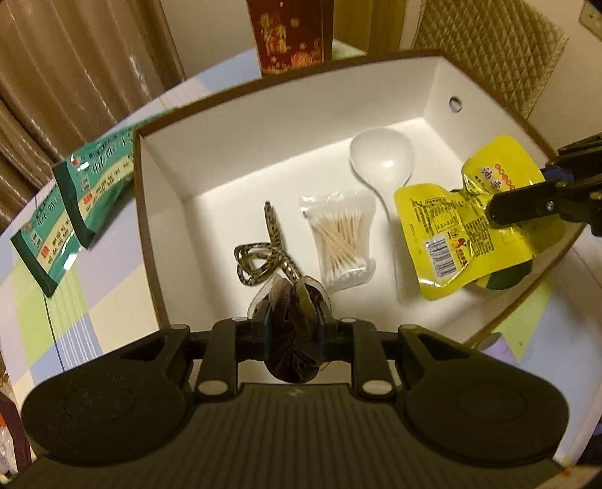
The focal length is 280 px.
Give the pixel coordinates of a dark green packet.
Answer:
[504, 277]

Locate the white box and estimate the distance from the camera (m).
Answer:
(211, 124), 0.228 m

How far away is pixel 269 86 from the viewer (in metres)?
0.219

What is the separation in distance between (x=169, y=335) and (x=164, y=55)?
4.461 feet

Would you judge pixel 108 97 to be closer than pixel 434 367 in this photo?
No

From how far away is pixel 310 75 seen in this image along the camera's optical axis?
224mm

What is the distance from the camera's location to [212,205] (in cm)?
29.3

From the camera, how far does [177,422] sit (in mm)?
46

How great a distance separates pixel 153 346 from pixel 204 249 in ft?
0.648

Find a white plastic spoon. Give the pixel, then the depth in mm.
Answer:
[380, 166], 286 mm

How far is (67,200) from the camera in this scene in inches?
10.80

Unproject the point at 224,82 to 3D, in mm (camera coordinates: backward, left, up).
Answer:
(-404, 121, 262)

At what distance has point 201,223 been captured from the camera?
11.22 inches

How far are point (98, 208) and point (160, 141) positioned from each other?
132mm

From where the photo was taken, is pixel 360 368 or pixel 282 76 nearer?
pixel 360 368

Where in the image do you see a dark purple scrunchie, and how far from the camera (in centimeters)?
(294,327), 12.6 centimeters

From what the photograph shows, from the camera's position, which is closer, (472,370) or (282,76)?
(472,370)

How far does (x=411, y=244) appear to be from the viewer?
0.171 meters

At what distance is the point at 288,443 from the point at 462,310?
0.798 ft

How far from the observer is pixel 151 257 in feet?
0.491

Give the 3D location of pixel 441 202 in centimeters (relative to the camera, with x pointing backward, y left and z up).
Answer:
(-17.1, -9.8, 2.5)
